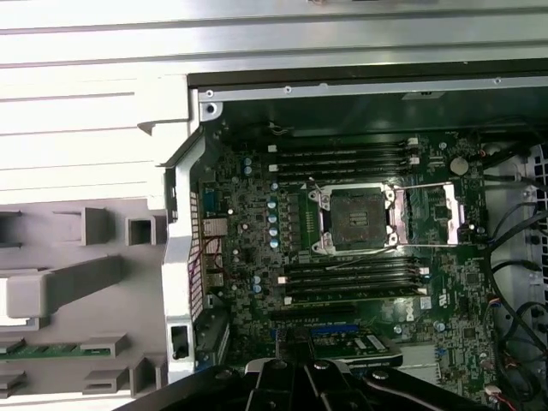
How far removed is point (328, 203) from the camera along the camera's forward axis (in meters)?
0.363

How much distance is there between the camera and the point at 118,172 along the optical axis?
0.382 m

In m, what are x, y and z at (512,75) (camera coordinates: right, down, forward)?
(0.157, -0.087, 0.219)

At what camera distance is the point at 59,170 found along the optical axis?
1.250 feet

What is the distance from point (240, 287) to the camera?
359 mm

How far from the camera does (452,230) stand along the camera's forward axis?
31.6 cm

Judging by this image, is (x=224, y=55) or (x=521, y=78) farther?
(x=224, y=55)

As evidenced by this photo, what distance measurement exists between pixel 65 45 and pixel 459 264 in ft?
1.654

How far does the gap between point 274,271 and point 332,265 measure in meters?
0.062

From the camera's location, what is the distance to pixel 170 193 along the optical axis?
22.9cm

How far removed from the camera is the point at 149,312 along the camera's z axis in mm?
373

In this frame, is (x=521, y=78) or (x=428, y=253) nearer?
(x=521, y=78)

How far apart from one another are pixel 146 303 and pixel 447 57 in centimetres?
44.0

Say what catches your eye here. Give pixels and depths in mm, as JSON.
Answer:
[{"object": "socket", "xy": [355, 219], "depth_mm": 363}]

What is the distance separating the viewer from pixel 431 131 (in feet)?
1.214

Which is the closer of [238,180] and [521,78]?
[521,78]

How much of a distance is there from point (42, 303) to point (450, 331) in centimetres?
38.2

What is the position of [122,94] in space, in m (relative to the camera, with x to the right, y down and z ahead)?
(-0.171, -0.130, 0.384)
